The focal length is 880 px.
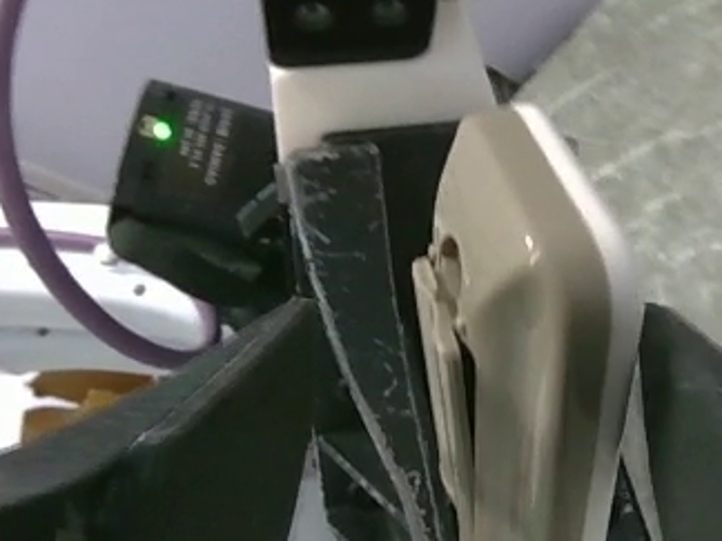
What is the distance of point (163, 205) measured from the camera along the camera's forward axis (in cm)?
29.5

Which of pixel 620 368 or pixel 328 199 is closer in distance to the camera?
pixel 620 368

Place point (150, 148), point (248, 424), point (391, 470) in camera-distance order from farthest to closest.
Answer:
point (150, 148) > point (391, 470) > point (248, 424)

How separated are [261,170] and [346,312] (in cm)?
10.8

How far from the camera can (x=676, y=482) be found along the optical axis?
105 mm

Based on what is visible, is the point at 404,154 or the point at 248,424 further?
the point at 404,154

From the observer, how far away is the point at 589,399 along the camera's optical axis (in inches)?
4.74

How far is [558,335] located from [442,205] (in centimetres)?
3.8

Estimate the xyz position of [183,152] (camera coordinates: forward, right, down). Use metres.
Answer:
(0.299, -0.057, -0.039)

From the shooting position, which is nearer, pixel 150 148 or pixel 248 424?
pixel 248 424

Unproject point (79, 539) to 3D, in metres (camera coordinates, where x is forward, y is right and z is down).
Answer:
(0.073, -0.021, 0.020)

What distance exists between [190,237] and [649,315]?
19.7 cm

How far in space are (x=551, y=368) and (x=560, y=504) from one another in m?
0.031

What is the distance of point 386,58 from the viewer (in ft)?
0.738

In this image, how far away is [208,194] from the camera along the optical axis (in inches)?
11.66

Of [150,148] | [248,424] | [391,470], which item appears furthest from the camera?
[150,148]

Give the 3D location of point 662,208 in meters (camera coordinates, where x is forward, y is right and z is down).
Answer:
(0.513, 0.184, -0.038)

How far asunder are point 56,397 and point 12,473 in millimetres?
938

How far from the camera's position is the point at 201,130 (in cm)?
30.0

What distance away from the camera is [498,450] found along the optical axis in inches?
5.64

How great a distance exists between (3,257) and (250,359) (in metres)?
0.323

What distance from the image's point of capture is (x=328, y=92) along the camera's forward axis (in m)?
0.227

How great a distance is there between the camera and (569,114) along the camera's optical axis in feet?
2.037
